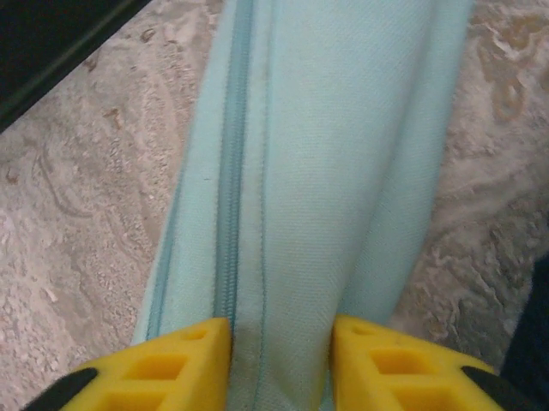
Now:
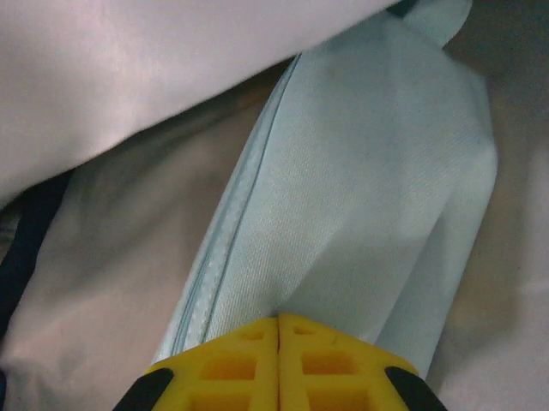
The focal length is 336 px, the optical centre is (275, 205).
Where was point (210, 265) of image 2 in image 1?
moved
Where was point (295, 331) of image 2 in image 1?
on the gripper
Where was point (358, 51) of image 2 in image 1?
out of view
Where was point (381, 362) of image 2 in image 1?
on the gripper
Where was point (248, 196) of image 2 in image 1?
moved
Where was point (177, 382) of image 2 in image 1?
on the gripper
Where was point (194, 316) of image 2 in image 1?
moved
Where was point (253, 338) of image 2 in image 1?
on the gripper
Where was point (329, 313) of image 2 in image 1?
moved
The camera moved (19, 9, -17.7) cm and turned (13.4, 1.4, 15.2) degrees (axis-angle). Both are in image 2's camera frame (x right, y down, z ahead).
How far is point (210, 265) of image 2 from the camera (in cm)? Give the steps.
Match in image 1: it moved, so can't triangulate
Depth ≈ 9.2 cm
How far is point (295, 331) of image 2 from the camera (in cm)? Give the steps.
Match in image 1: it moves with the camera, so can't triangulate
Depth ≈ 8.1 cm
